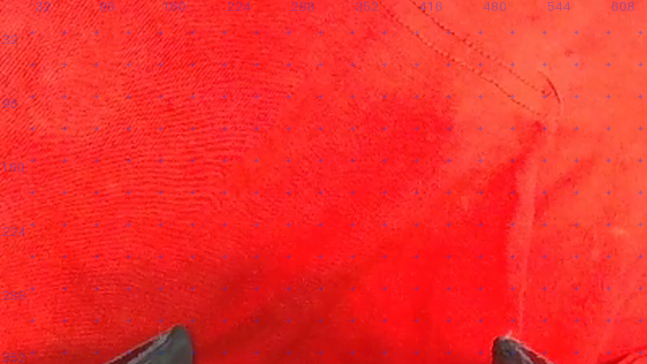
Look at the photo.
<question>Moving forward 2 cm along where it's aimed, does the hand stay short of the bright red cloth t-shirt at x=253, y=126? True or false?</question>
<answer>True.</answer>
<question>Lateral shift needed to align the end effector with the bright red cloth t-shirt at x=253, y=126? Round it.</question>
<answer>Estimate: 2 cm left.</answer>
